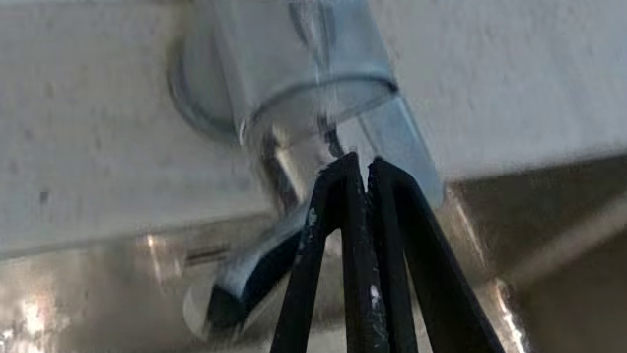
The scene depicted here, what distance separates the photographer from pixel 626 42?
15.87 inches

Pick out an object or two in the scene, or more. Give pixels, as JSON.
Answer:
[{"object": "small side lever", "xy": [248, 280]}]

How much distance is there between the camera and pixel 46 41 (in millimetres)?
275

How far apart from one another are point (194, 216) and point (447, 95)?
15.6cm

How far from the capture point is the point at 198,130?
272 millimetres

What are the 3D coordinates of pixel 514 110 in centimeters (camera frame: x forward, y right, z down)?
(34.9, 10.8, -3.5)

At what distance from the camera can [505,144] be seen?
33.6 cm

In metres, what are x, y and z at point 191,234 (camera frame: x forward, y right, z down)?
(0.257, -0.049, 0.023)

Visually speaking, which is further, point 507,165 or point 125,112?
point 507,165

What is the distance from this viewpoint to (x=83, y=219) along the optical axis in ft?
0.807

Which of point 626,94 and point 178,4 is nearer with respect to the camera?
point 178,4

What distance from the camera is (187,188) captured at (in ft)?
0.841

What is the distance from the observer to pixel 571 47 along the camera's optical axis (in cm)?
38.6

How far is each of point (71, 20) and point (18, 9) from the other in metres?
0.022

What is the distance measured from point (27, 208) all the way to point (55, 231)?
0.015m

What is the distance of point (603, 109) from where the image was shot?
1.218 feet

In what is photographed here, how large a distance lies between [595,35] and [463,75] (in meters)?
0.109
